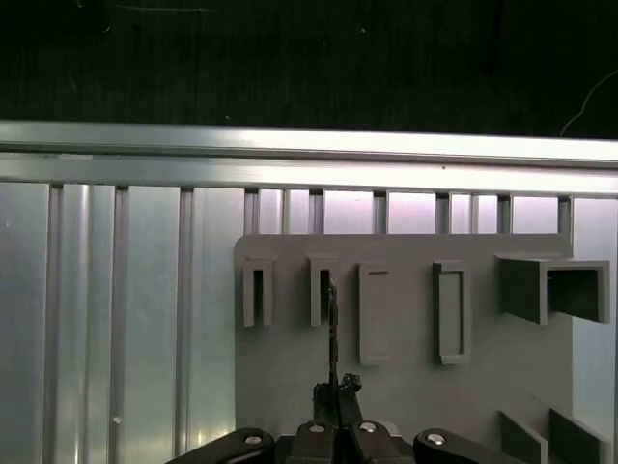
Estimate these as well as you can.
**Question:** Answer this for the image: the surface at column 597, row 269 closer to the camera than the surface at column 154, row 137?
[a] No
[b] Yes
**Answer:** [b] Yes

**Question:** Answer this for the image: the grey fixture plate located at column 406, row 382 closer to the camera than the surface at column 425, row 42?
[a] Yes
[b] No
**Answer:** [a] Yes

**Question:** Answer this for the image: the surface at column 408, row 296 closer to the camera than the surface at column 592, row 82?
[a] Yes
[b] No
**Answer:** [a] Yes

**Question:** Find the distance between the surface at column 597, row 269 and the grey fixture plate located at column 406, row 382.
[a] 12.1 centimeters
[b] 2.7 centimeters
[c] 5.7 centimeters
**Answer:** [a] 12.1 centimeters

